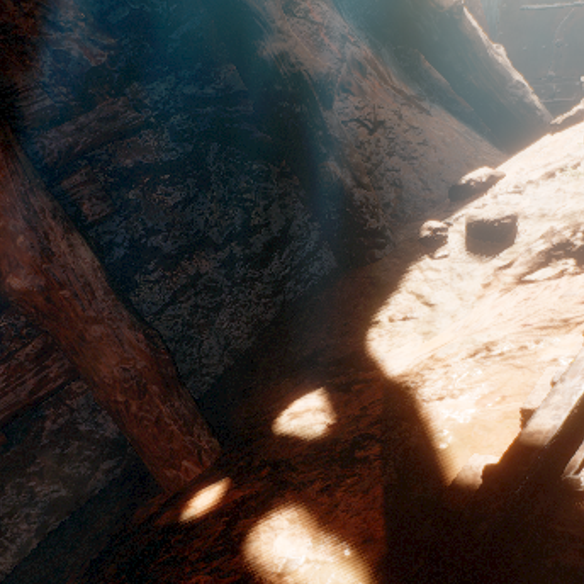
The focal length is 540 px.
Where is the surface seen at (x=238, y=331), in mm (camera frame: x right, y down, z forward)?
(-357, 266, 3441)

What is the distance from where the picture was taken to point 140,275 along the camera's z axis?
3.15 meters

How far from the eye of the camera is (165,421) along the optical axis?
2.21 metres

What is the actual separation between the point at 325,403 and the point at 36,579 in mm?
1681

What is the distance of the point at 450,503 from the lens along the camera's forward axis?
1464 mm

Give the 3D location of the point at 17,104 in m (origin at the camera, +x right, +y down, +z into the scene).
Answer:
(-1.21, -0.81, 2.33)

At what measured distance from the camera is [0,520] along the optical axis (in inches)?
108

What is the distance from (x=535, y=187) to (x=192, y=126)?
2.10 metres

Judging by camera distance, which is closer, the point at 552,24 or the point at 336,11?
the point at 336,11

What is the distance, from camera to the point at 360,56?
4.16 metres

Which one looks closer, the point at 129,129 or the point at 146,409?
the point at 146,409

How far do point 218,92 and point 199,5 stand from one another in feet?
1.64

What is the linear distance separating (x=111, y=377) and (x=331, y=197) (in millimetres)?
1860

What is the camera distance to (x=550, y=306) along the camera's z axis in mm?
2277

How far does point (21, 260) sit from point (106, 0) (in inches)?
77.1

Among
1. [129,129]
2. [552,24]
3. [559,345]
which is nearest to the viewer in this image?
[559,345]

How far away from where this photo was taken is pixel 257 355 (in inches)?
131

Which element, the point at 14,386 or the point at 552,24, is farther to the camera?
the point at 552,24

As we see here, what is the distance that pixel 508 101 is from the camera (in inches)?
182

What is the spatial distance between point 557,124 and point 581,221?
1809mm

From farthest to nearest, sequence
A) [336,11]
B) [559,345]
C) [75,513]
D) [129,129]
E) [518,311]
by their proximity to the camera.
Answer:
[336,11] > [75,513] > [129,129] > [518,311] > [559,345]

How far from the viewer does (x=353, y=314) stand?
3.23m

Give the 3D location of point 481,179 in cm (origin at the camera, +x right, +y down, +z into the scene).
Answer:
(117, -69, 375)
